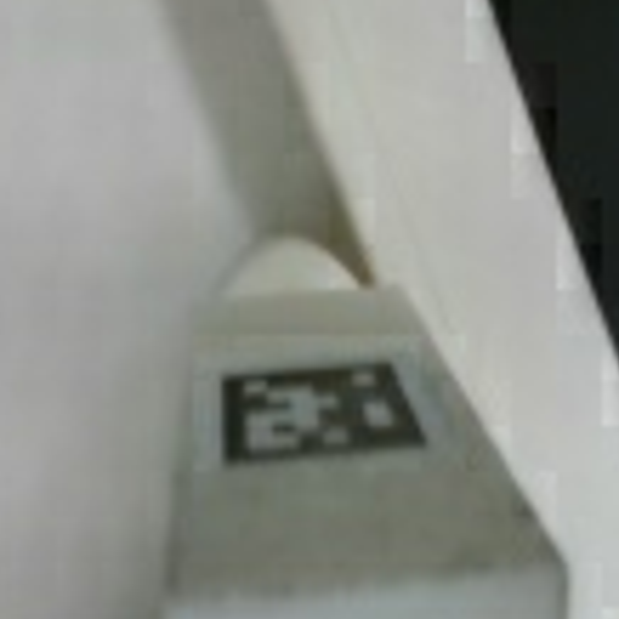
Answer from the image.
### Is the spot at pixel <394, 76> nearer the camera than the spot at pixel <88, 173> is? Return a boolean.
true

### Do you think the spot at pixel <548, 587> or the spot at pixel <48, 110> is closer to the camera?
the spot at pixel <548, 587>

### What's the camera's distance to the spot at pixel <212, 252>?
0.162m

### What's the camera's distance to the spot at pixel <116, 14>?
0.159m

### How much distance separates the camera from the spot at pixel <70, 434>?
0.161m

